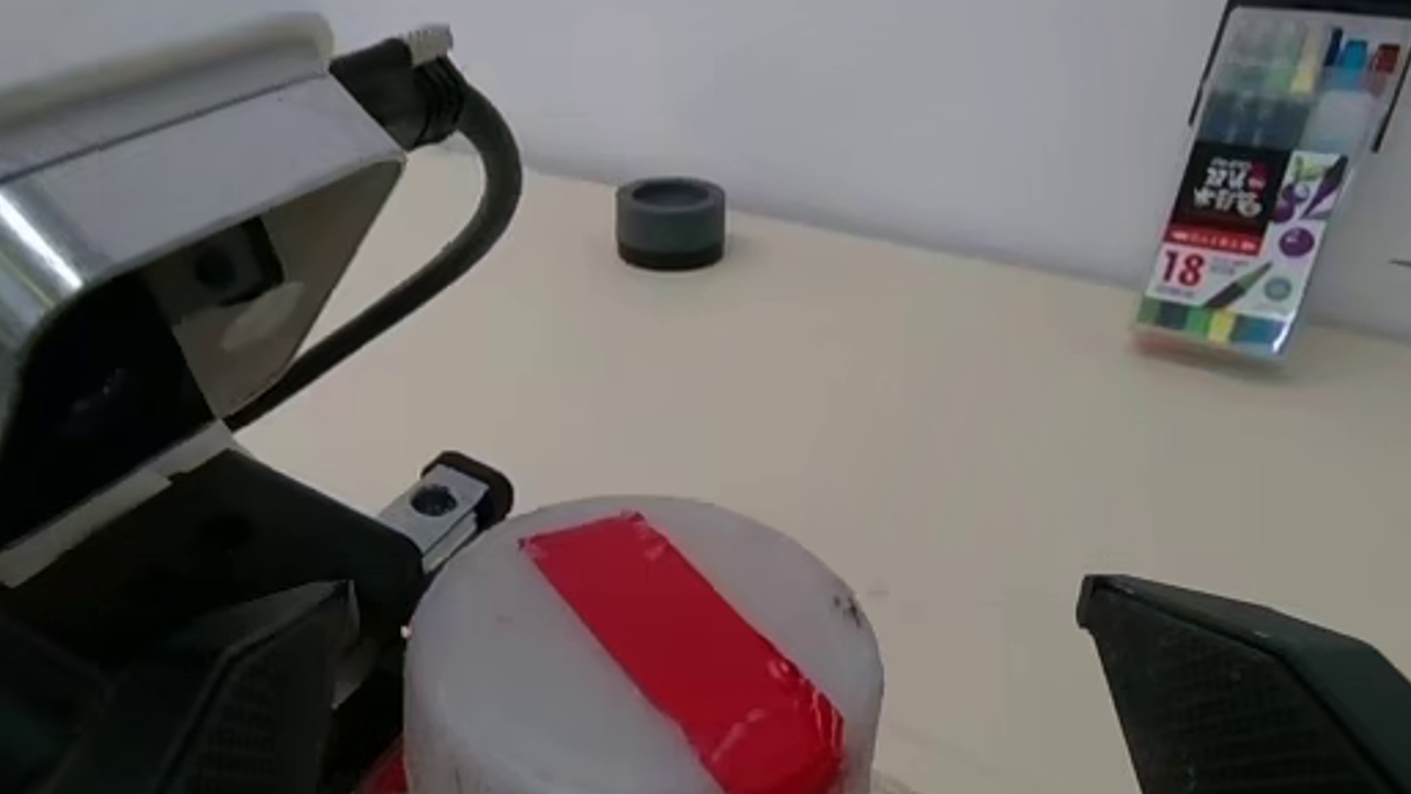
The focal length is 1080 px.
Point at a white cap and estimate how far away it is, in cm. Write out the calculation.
Location: (646, 679)
Endpoints: (404, 741), (874, 741)
Apparent size = 874 - 404 = 470 px
Real size: about 3.8 cm
Distance from the camera = focal length * real size / apparent size = 1080 * 3.8 / 470 = 8.7 cm
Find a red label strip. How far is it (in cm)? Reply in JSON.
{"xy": [764, 732], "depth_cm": 7.9}
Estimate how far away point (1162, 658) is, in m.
0.089
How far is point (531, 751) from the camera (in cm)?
7.9
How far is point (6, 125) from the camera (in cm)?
7.5
